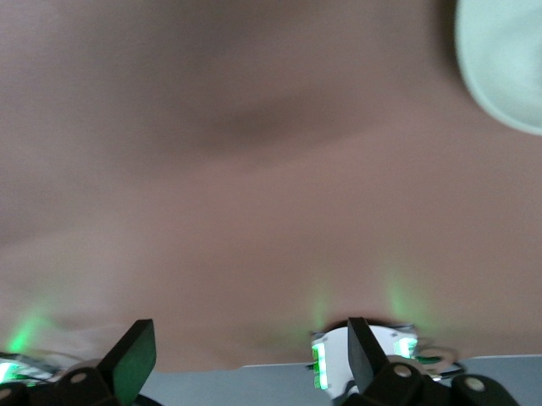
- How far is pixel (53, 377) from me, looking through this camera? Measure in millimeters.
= 1007
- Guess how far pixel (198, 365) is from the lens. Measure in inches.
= 34.3
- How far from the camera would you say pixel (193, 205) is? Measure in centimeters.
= 36.6
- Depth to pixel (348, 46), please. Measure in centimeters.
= 22.5
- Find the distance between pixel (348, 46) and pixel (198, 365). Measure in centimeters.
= 87.9
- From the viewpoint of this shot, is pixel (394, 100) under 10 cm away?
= No.
